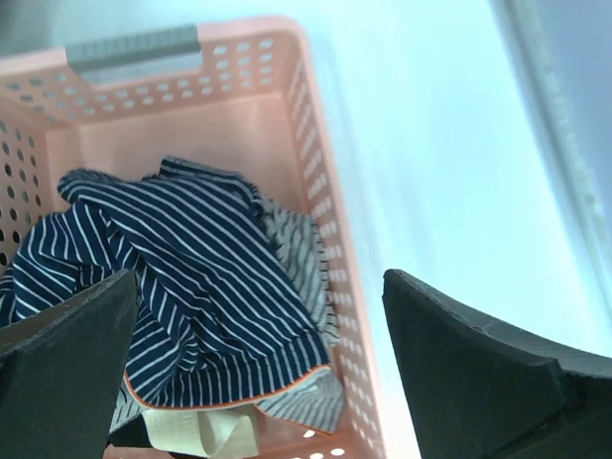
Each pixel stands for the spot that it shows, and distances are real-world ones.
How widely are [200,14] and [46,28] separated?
0.13m

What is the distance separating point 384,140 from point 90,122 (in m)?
0.23

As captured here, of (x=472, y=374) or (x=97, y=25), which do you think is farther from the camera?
(x=97, y=25)

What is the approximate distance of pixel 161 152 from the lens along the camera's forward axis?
1.062 feet

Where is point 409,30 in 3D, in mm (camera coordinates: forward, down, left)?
(356, -162, -83)

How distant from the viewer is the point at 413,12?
1.175 feet

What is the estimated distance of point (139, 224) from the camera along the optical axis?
21.9 cm

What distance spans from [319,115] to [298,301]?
0.11 metres

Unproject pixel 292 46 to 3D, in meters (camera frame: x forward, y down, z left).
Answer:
(0.269, -0.115, 0.009)

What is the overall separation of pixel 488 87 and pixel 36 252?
0.34m

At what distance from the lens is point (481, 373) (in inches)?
3.39

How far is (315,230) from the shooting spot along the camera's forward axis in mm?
293

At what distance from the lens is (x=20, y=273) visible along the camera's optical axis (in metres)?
0.21

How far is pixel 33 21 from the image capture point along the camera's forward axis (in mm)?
325

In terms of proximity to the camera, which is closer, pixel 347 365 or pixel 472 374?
pixel 472 374

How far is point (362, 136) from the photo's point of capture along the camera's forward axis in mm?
343

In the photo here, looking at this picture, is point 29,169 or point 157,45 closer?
point 157,45
